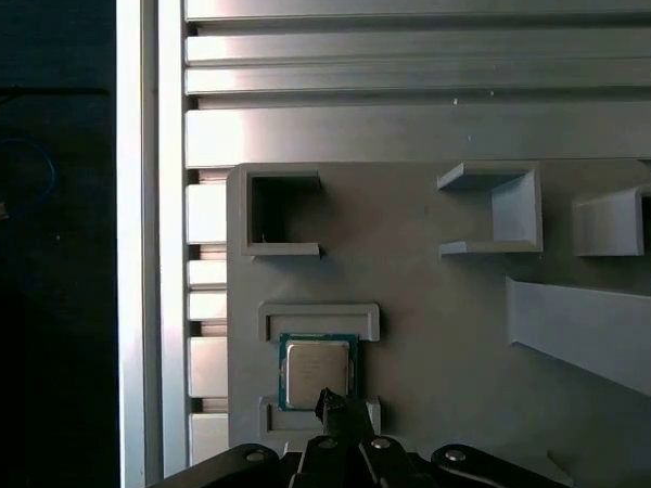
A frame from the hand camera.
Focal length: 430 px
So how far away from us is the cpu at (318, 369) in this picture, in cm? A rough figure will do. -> The cpu at (318, 369) sits about 20 centimeters away.
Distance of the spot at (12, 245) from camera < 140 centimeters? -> yes
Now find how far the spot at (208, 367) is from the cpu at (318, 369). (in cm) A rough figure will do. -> Close to 6 centimeters.
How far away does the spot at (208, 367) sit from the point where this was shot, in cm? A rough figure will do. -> 22 centimeters.
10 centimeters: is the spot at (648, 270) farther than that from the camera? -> yes
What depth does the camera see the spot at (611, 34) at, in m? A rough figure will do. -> The camera is 0.23 meters from the spot at (611, 34).
